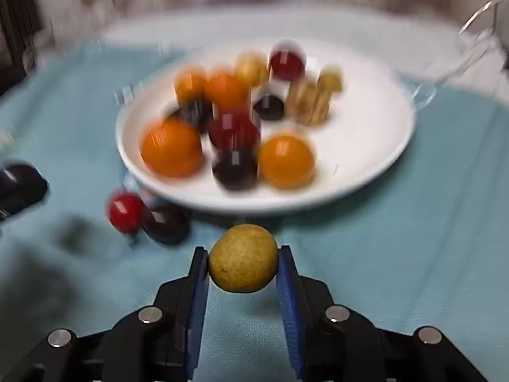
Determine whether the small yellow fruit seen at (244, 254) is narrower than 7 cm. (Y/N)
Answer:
Y.
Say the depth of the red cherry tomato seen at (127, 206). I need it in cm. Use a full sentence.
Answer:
The camera depth at the red cherry tomato seen at (127, 206) is 20.2 cm.
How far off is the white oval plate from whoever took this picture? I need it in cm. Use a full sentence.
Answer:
Measured from the camera, the white oval plate is 24.3 cm away.
